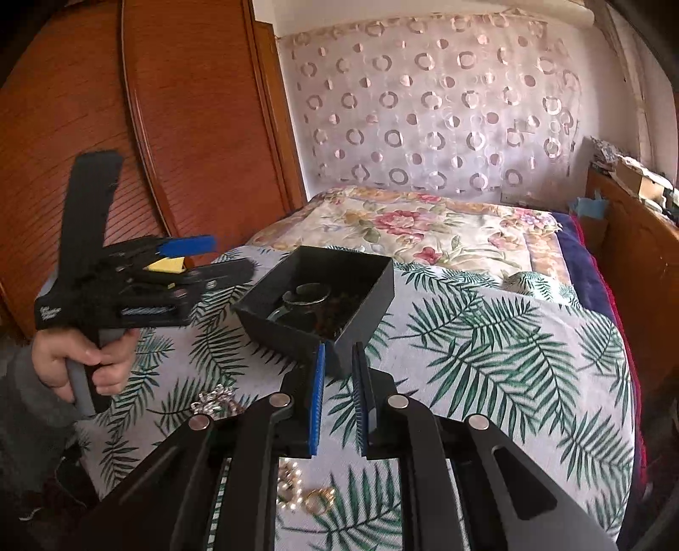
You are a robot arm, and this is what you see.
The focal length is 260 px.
point (347, 181) depth estimate:
217.3 cm
d(point (242, 179), point (417, 274)):
106.8 cm
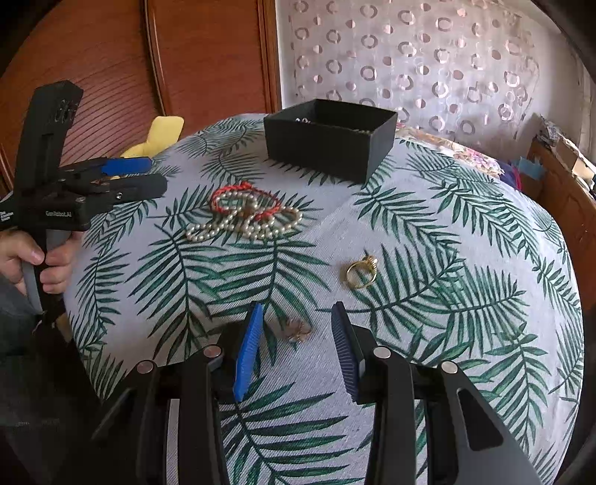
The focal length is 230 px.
point (118, 221) depth estimate:
21.6 cm
d(point (307, 449), point (491, 259)):
20.3 cm
